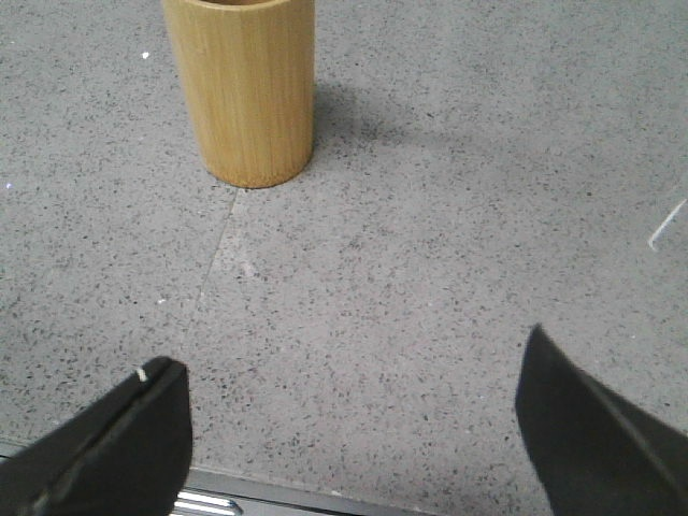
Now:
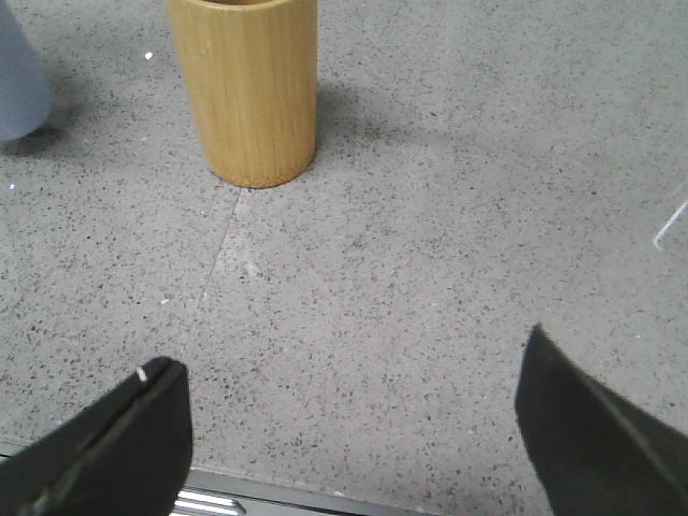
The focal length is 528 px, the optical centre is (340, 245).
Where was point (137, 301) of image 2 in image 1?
[133, 301]
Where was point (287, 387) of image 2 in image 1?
[284, 387]
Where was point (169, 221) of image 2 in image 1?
[166, 221]
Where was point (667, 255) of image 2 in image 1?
[661, 256]
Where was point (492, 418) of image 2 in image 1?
[489, 418]
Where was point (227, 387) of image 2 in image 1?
[224, 387]
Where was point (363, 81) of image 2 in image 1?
[360, 81]
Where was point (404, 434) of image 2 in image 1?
[401, 434]
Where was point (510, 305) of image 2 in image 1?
[506, 306]
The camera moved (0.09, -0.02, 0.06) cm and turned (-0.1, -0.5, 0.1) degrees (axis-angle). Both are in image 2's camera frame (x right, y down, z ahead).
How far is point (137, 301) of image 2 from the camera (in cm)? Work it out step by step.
Match in image 1: (133, 301)
Lens distortion: small
Corrected for the turn = (133, 301) rotated by (0.1, 0.5, -0.1) degrees = (138, 300)
Disparity in x = 138 - 137 = 1 px, too small to triangulate
Depth by eye ≈ 30.8 cm
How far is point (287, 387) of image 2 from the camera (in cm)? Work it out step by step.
Match in image 1: (284, 387)
Lens distortion: small
Corrected for the turn = (284, 387) rotated by (0.1, 0.5, -0.1) degrees = (289, 386)
Disparity in x = 289 - 287 = 2 px, too small to triangulate
Depth by eye ≈ 28.3 cm
